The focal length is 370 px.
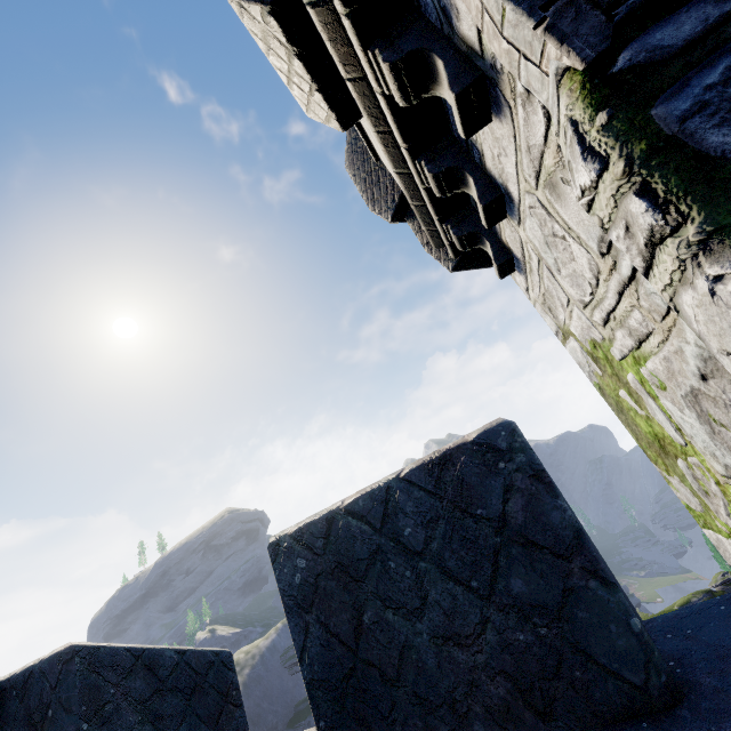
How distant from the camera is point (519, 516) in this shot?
4.54 ft

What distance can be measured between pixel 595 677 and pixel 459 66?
279 centimetres

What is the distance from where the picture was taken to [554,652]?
1.25 metres

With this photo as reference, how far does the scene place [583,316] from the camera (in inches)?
109

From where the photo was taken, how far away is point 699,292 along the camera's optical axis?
41.0 inches

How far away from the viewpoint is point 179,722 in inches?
101

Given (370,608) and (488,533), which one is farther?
(370,608)

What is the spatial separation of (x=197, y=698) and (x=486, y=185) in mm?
4482

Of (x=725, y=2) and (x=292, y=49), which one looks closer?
(x=725, y=2)

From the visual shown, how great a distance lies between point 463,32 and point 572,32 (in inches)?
38.2

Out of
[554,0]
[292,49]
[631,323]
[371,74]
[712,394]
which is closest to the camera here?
[554,0]

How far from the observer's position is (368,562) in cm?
159

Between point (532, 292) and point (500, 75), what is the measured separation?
94.0 inches

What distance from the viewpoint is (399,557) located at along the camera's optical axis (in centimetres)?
154

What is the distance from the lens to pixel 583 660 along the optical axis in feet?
3.98

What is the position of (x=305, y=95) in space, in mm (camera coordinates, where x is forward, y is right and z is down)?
(3967, -651, -2932)

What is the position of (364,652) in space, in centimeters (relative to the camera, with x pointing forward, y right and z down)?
(151, 0, 119)

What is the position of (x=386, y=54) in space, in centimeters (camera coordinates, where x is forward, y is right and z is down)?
(228, 13, -194)

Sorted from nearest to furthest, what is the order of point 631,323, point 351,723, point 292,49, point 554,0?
point 554,0 < point 351,723 < point 631,323 < point 292,49

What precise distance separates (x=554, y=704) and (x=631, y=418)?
266 cm

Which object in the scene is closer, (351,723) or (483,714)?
(483,714)

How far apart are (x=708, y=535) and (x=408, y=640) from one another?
3.17 meters

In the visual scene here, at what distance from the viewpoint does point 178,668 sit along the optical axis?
2723mm
